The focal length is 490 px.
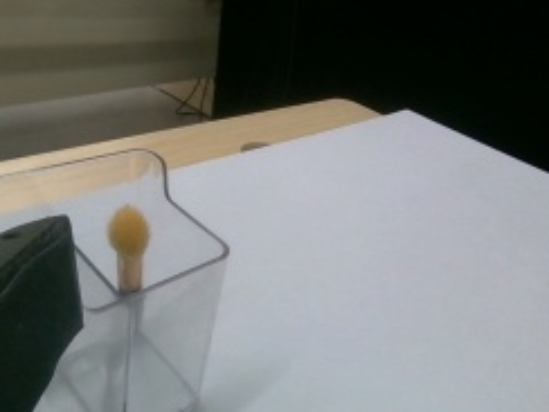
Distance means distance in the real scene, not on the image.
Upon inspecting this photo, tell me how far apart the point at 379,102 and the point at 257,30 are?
0.41m

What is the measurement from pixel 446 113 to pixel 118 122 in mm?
1235

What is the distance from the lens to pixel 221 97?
1493mm

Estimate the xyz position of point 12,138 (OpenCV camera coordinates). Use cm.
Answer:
(-87.9, -22.7, 161.7)

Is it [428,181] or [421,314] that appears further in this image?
[428,181]

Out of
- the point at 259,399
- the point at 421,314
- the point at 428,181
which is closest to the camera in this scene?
the point at 259,399

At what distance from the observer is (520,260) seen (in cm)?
38.6

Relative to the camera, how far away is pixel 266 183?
16.07 inches

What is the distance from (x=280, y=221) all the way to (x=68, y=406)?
226 millimetres

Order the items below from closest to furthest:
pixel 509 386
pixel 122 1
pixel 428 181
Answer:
pixel 509 386
pixel 428 181
pixel 122 1

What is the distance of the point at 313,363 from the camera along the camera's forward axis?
0.839 feet

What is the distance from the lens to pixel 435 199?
1.462ft

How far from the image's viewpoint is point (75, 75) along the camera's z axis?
150.7 centimetres

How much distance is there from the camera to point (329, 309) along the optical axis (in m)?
0.29

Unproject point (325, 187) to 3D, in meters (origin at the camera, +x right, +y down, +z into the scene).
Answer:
(0.044, -0.016, 0.424)

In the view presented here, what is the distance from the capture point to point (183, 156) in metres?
0.47

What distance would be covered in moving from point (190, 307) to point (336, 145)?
0.36m

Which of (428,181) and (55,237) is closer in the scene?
(55,237)

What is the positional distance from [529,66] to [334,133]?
822 mm

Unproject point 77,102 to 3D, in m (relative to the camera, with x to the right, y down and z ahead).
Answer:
(-0.761, -0.401, 1.869)

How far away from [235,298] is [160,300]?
0.415 ft

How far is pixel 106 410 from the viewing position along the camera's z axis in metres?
0.17
